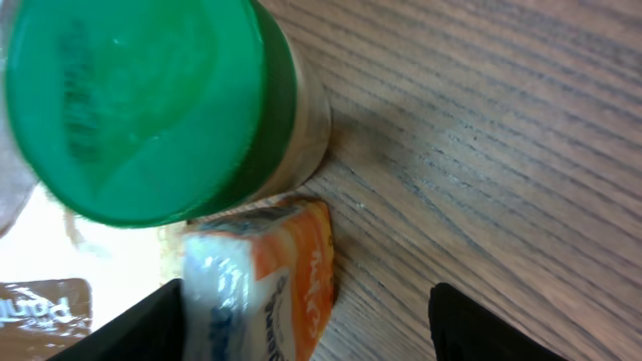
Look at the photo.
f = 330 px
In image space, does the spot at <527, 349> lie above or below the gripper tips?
below

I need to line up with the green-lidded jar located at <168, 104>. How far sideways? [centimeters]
3.2 centimeters left

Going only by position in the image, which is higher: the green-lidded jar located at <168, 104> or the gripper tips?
the green-lidded jar located at <168, 104>

